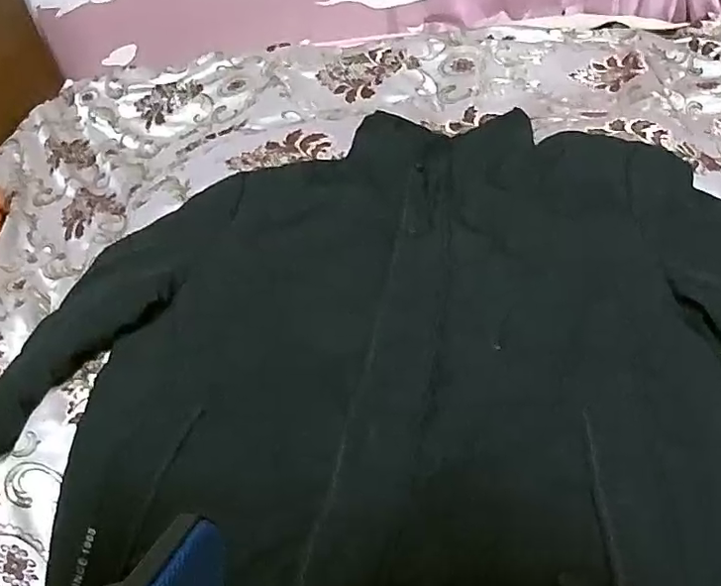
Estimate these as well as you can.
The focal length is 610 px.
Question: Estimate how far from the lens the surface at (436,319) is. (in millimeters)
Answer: 479 millimeters, roughly.

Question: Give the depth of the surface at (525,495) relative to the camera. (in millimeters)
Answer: Roughly 337 millimeters.

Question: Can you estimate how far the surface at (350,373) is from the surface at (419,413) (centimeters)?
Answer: Roughly 6.8 centimeters in a straight line.

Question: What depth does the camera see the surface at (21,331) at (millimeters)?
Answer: I'd say 778 millimeters.

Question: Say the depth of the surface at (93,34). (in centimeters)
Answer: I'd say 146.0 centimeters.

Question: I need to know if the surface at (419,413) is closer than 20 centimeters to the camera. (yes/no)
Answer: no

